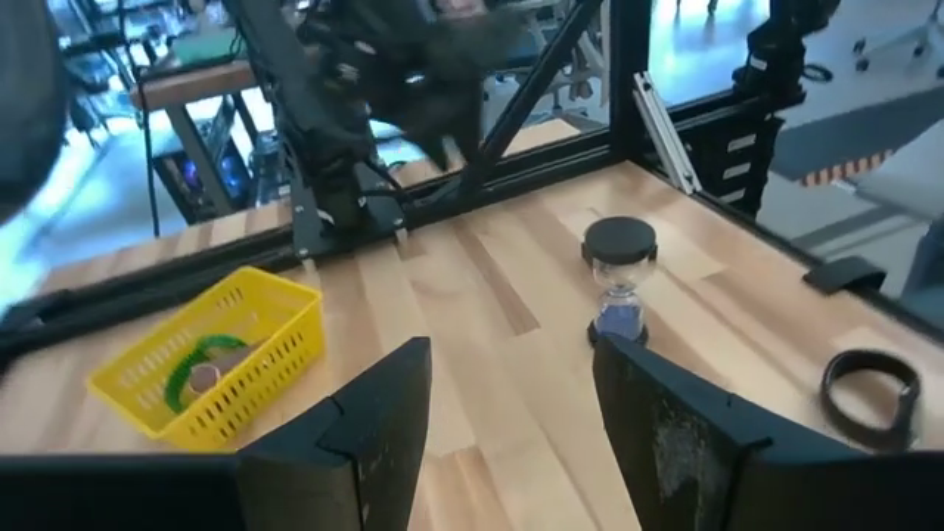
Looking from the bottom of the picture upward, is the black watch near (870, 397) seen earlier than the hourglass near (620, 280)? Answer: yes
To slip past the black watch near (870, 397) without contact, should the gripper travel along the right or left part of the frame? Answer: left
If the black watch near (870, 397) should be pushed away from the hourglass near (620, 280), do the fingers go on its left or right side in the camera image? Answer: left
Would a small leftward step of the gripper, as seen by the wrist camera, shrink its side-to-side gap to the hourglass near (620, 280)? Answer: no
